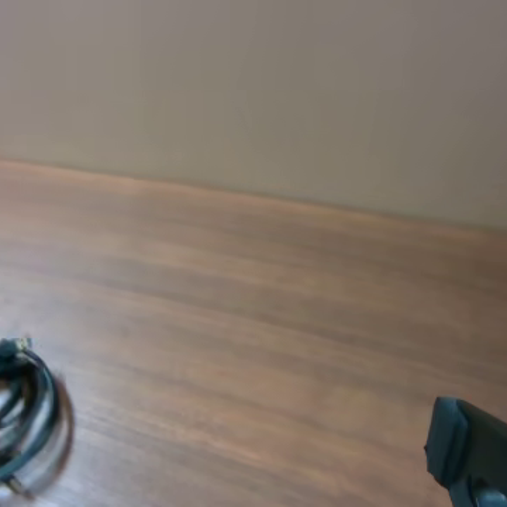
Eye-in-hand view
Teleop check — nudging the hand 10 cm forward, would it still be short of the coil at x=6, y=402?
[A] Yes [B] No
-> A
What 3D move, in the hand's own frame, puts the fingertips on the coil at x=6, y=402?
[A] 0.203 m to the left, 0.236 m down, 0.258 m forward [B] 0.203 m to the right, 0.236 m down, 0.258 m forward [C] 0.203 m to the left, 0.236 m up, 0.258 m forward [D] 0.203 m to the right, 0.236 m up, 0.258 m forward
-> A
